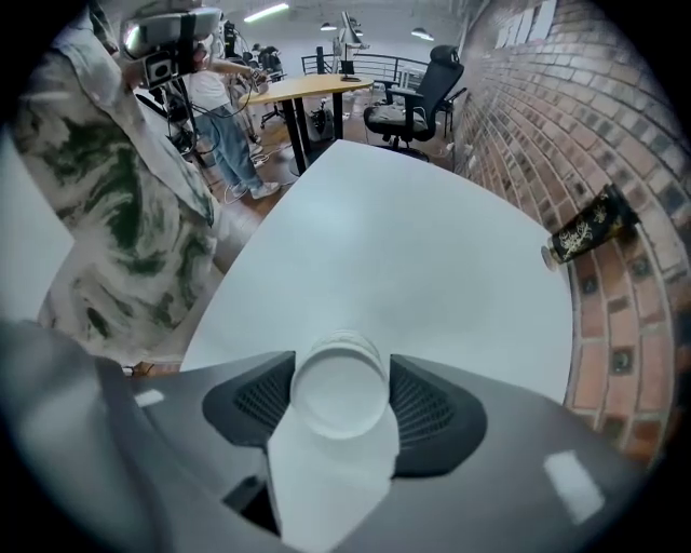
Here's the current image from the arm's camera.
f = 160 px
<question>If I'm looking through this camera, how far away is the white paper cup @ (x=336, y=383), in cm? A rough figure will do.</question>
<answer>9 cm</answer>
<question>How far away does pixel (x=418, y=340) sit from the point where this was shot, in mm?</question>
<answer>166 mm</answer>
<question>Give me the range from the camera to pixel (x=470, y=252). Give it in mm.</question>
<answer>204 mm</answer>
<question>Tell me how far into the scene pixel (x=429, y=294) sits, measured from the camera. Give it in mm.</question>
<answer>185 mm</answer>
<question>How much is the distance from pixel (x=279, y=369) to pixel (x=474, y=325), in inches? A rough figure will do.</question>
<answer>9 in</answer>
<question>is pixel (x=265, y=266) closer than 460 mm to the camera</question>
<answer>yes</answer>
